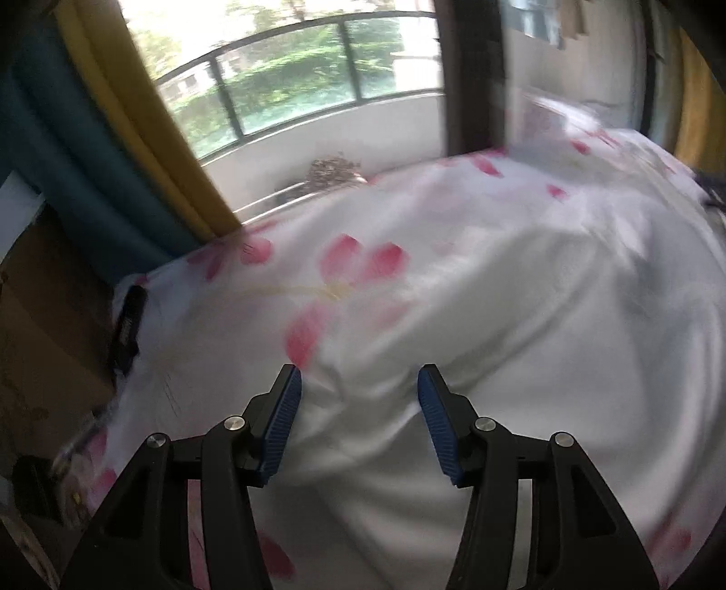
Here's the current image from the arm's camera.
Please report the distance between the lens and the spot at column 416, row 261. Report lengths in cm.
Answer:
Around 18.4 centimeters.
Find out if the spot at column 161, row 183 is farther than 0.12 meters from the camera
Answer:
yes
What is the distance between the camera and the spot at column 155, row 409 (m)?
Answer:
0.136 meters.
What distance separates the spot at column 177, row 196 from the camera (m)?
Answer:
Around 0.181 meters.
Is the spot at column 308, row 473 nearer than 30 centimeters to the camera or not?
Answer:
yes
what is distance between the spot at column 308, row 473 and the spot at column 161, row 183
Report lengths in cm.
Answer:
They're about 21.9 centimeters apart.
